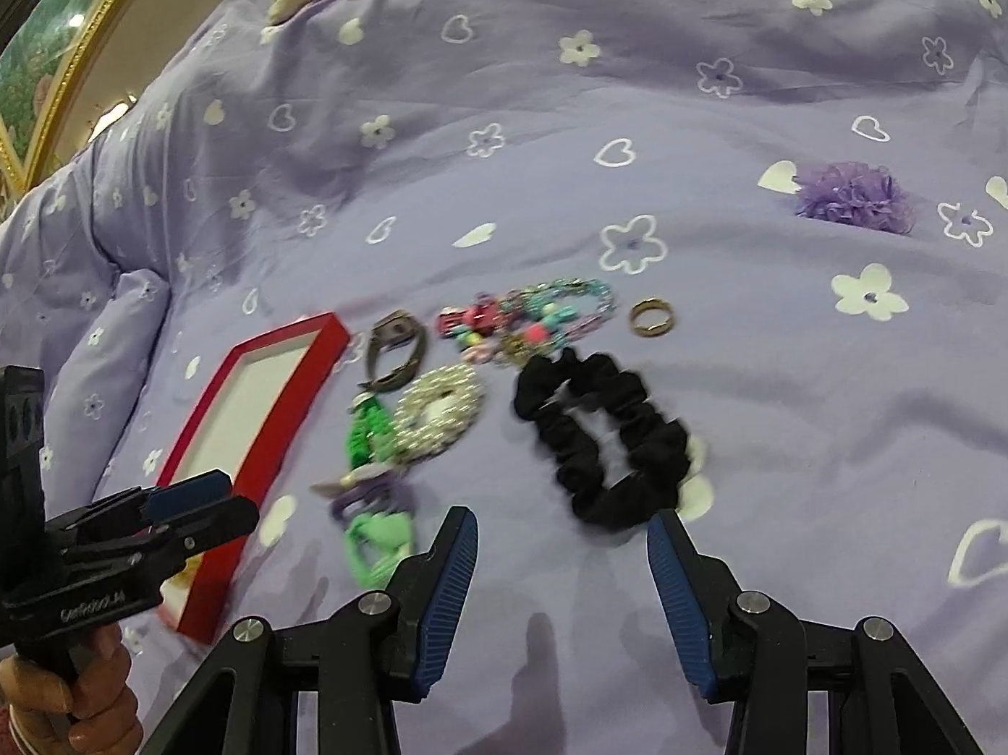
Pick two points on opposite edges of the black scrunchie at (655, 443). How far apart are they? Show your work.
Physical size ~ 4.5 cm
Edges: (556, 459), (651, 404)
Size in pixels = sqrt((651 - 556)**2 + (459 - 404)**2) = 110 px
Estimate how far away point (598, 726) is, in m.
0.118
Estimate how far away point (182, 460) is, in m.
0.350
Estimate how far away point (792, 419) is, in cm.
16.8
